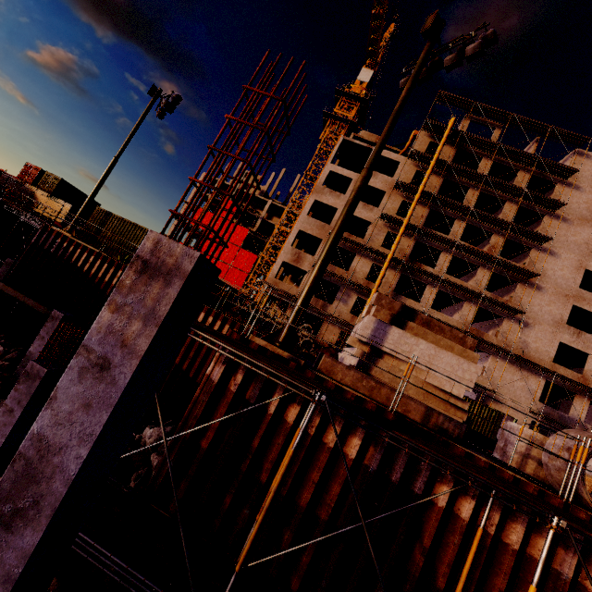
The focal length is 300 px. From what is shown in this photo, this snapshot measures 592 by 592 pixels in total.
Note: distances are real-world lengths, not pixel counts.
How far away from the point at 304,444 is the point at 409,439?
2.47m

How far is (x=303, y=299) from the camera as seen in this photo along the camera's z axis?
791 cm

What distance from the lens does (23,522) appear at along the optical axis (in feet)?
8.21

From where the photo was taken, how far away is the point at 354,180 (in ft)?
110

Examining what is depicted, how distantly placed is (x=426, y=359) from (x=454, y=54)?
9.53 metres

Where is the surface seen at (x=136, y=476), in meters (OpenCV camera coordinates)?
(-5.11, 5.79, 9.48)

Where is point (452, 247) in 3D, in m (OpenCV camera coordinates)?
(16.29, -5.04, 30.75)

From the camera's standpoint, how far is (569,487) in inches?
245

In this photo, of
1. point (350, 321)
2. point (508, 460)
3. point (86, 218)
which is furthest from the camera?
point (86, 218)

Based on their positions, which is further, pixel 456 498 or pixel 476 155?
pixel 476 155

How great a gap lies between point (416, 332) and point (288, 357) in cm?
554

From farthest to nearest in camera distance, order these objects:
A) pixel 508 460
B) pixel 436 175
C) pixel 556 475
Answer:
1. pixel 436 175
2. pixel 508 460
3. pixel 556 475

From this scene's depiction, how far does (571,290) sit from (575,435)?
30335 millimetres

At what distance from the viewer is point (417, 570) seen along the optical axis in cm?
591

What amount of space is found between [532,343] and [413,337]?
26.8m

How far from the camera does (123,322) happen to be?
9.09ft

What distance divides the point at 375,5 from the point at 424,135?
2375cm

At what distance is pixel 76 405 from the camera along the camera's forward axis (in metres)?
2.66

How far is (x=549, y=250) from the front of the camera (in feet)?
93.6

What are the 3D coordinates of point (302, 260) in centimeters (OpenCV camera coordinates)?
(76, -389, 3231)

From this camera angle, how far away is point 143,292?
2811 mm

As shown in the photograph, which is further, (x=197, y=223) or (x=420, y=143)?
(x=420, y=143)
